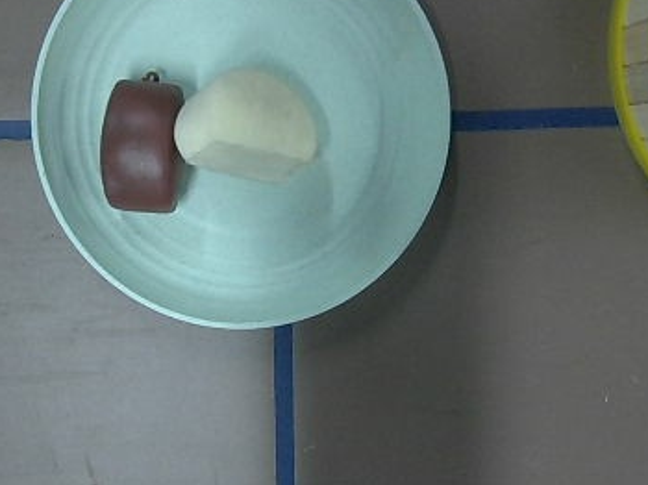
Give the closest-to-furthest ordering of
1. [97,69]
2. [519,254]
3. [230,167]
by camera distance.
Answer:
1. [230,167]
2. [97,69]
3. [519,254]

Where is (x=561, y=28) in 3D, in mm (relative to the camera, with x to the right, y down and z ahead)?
(117, -106, 436)

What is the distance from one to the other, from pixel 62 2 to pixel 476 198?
0.23 meters

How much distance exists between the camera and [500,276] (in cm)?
45.1

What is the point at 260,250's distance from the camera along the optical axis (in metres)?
0.44

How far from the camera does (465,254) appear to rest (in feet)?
1.47

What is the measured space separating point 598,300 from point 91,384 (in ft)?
0.89

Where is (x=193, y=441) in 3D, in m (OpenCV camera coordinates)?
(-0.070, 0.107, 0.455)

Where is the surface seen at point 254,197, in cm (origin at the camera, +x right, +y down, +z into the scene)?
(-3.6, -2.3, 43.7)

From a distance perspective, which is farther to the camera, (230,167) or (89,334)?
(89,334)

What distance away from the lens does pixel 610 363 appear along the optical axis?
1.509 feet

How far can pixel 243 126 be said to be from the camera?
379 mm

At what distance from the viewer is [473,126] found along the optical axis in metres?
0.44

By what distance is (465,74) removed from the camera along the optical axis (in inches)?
17.19

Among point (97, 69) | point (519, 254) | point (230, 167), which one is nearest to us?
point (230, 167)

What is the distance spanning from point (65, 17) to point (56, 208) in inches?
3.55

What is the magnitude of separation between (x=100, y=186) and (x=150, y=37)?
0.08 meters

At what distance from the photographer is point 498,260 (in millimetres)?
450

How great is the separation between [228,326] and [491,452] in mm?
160

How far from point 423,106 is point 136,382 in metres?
0.21

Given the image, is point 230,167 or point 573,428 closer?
point 230,167

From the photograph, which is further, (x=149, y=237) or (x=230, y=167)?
(x=149, y=237)

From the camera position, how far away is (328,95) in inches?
17.03
